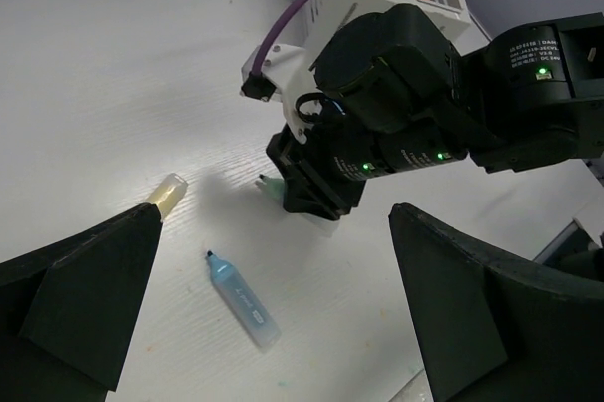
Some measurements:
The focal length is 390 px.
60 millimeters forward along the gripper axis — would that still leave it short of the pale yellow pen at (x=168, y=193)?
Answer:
Yes
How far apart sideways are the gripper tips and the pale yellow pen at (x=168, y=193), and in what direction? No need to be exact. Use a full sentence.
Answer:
Relative to the jaws, the side-to-side position of the pale yellow pen at (x=168, y=193) is 11 centimeters to the left.
